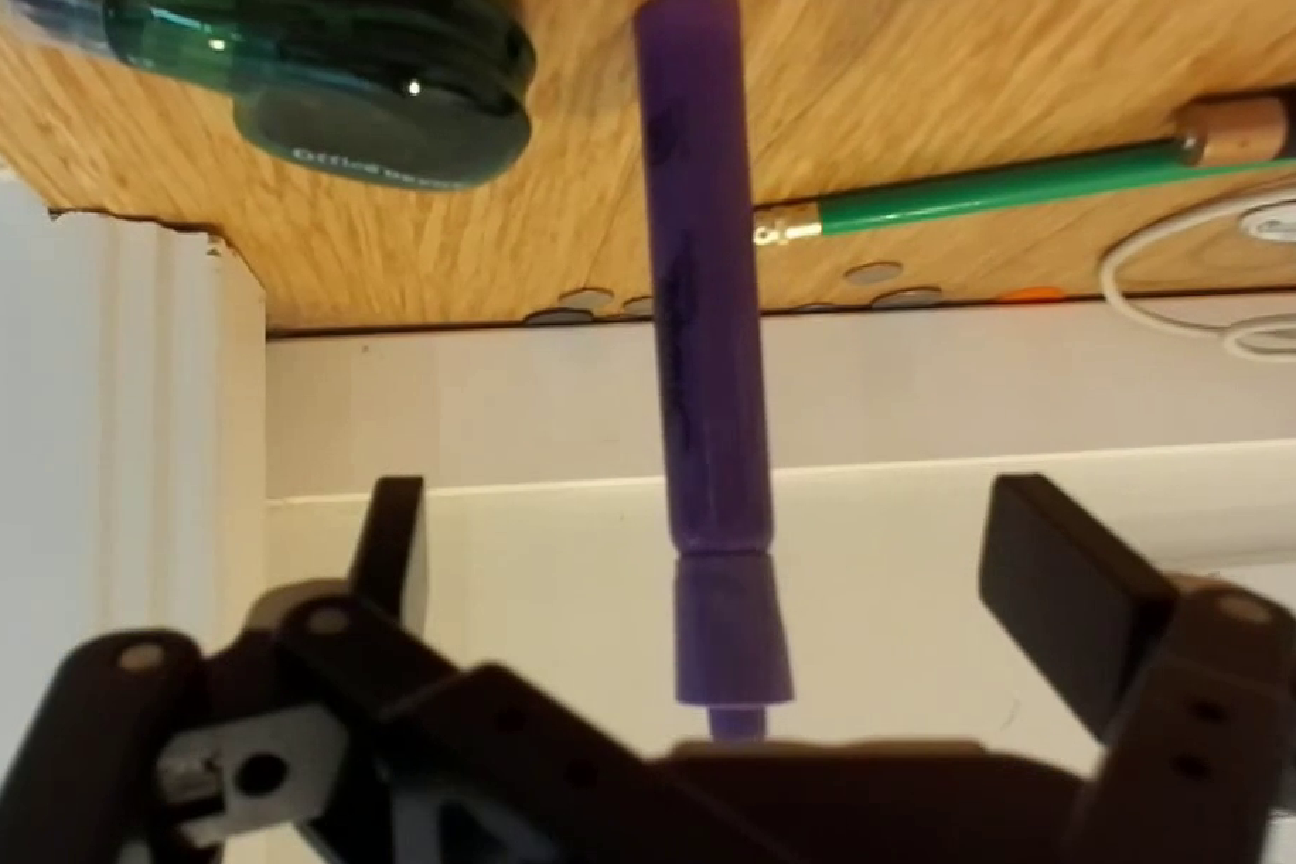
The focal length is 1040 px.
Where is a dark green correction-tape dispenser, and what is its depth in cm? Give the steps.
Position in the image: (367, 68)
Endpoints: (45, 42), (533, 73)
Size in pixels = sqrt((533 - 45)**2 + (73 - 42)**2) = 489 px
True size ~ 7.8 cm
Distance = focal length * true size / size in pixels = 1040 * 7.8 / 489 = 16.6 cm
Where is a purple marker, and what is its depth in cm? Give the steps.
Position in the image: (709, 270)
Endpoints: (658, 367), (761, 360)
Size in pixels = sqrt((761 - 658)**2 + (367 - 360)**2) = 103 px
True size ~ 1.6 cm
Distance = focal length * true size / size in pixels = 1040 * 1.6 / 103 = 16.2 cm
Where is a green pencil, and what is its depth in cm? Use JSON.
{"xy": [1003, 190], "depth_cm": 24.7}
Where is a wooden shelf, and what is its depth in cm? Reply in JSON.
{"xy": [958, 2], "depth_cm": 18.1}
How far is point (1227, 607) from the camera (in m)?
0.113
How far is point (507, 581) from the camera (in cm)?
34.7
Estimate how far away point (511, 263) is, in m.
0.304
